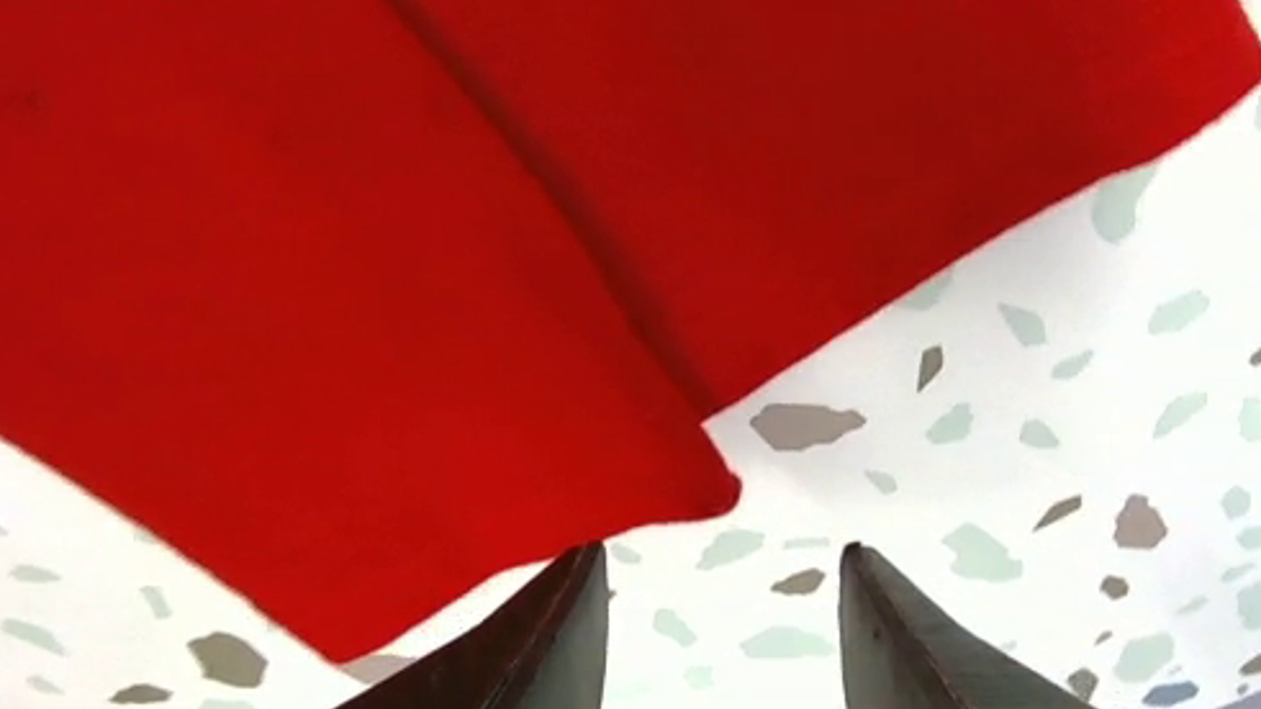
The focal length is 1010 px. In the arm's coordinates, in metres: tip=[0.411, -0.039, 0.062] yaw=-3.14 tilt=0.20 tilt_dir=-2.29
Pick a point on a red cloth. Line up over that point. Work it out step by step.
Red cloth: at (368, 168)
Going straight down, the gripper lands at: (686, 360)
Error right in the image ≈ -0.048 m
Error up in the image ≈ 0.041 m
Image right, in the arm's axes = (cos(yaw), sin(yaw)) = (cos(-3.14), sin(-3.14)) = (-1.000, -0.002)
Image up, in the arm's axes = (-sin(yaw), cos(yaw)) = (0.002, -1.000)
Move = error right × image right + error up × image up = -0.048 × (-1.000, -0.002) + 0.041 × (0.002, -1.000) = (0.048, -0.041) m
Goal = tip + move = (0.411, -0.039) + (0.048, -0.041) = (0.459, -0.080) m
Length of the move = √(0.048² + (-0.041)²) = 0.063 m
Lined up already (within 0.02 m)? 0.063 ≥ 0.02, so no
